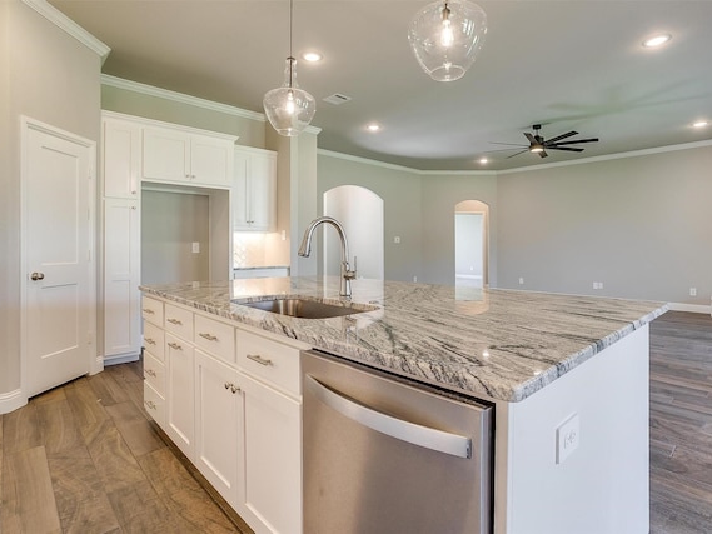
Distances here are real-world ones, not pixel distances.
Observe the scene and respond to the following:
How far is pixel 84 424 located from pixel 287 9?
310cm

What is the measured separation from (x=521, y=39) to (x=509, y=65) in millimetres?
453

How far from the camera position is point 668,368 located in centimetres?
358

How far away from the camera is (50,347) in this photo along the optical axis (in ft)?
10.2

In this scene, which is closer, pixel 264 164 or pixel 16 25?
pixel 16 25

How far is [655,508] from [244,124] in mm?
5052

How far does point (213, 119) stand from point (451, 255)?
5748 mm

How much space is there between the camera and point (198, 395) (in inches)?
71.4

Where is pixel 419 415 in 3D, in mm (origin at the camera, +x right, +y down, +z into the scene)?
(129, 300, 796)

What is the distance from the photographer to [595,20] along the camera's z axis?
290 cm

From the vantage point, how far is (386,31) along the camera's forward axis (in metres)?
3.13

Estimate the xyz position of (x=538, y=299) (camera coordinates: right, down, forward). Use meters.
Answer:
(0.83, 0.15, 1.77)

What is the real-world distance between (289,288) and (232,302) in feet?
1.72

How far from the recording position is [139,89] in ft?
13.5

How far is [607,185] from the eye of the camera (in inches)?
281

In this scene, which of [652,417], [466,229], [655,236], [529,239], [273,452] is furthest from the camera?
[466,229]

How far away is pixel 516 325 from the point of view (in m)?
1.18

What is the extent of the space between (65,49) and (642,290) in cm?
844

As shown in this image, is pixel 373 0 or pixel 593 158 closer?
pixel 373 0

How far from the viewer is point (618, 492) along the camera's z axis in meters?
1.19

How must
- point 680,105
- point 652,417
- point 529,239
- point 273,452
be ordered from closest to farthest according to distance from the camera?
point 273,452, point 652,417, point 680,105, point 529,239

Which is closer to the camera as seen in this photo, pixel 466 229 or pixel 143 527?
pixel 143 527

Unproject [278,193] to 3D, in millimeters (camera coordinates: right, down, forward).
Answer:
(-981, -938, 5068)
